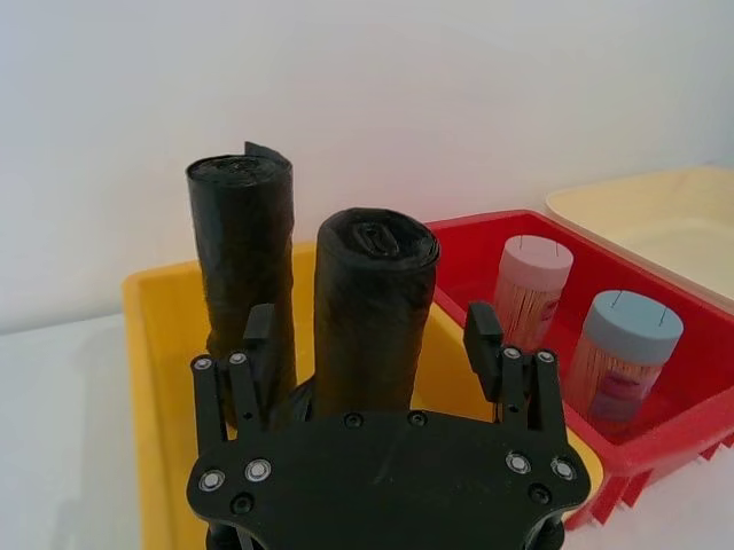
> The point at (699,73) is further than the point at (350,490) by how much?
About 18.9 inches
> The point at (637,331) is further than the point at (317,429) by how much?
About 5.6 inches
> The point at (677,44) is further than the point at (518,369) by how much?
About 15.0 inches
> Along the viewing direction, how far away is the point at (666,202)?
About 24.5 inches
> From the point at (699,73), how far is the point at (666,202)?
About 6.6 inches
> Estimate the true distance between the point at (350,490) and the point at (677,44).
About 25.7 inches
